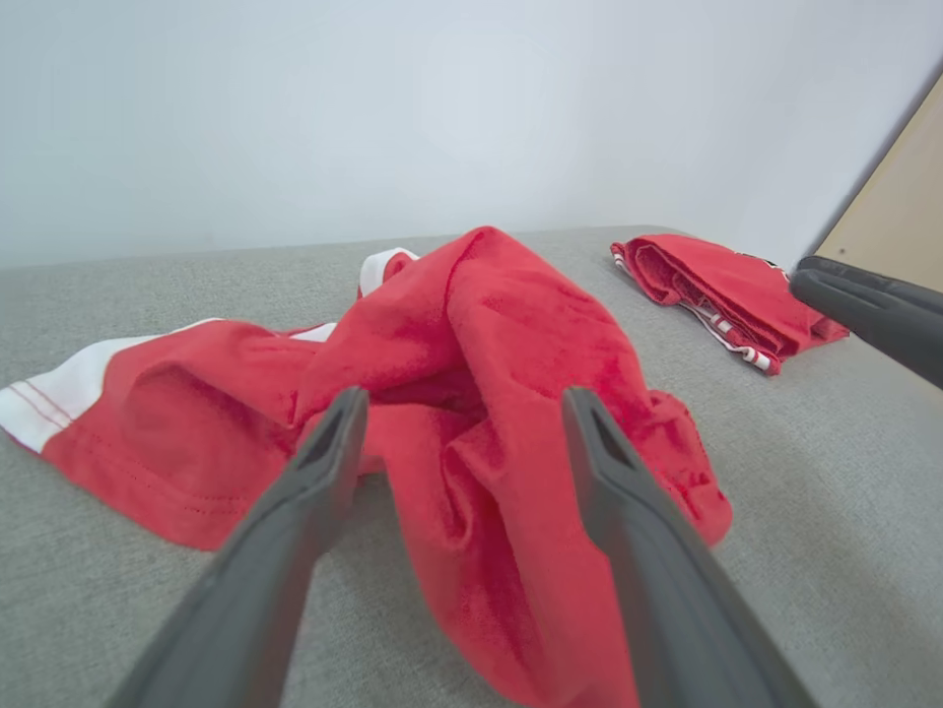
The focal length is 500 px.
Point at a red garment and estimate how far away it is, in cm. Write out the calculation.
Location: (728, 285)
Edges: (645, 237), (812, 347)
Size in the image = √((812 − 645)² + (347 − 237)²) = 200 px
True size ≈ 14.2 cm
Distance = focal length × true size / size in the image = 500 × 14.2 / 200 = 35.5 cm
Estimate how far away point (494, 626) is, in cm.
14.0
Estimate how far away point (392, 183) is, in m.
0.528
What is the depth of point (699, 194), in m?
0.843
